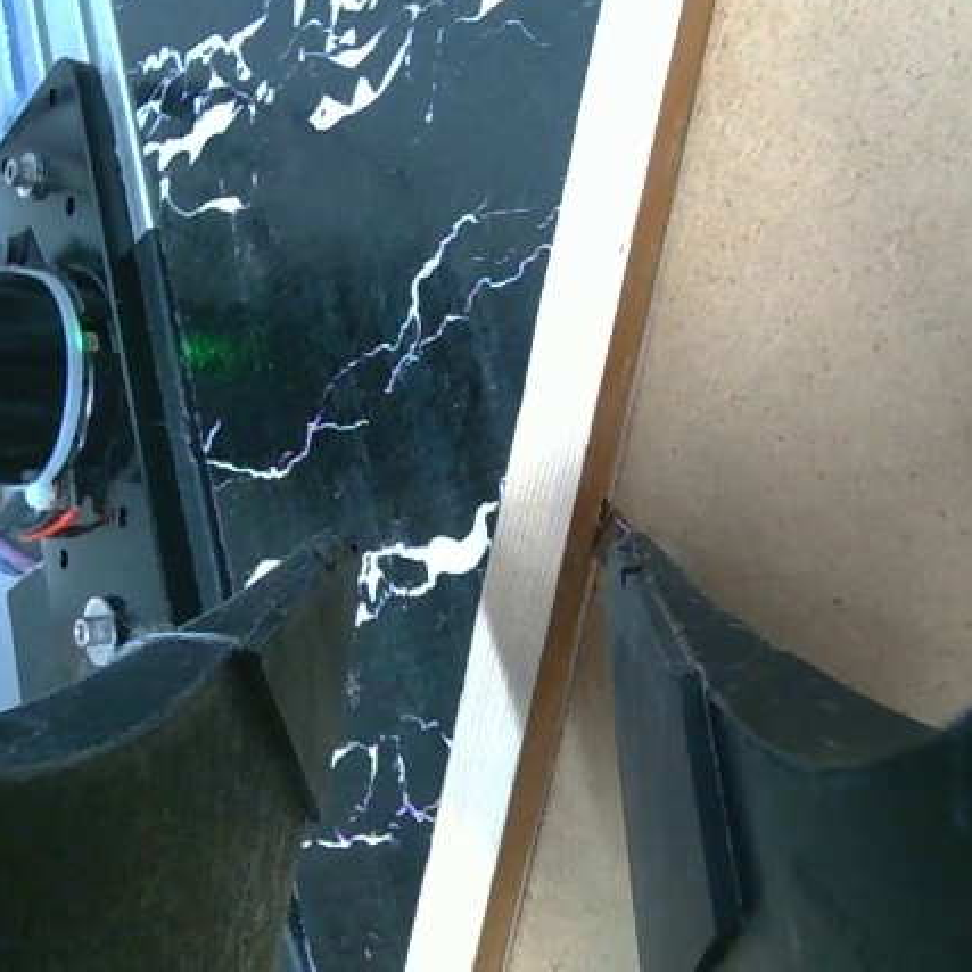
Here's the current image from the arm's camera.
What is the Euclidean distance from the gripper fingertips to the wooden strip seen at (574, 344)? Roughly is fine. 4 centimetres
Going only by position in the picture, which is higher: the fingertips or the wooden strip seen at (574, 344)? the wooden strip seen at (574, 344)
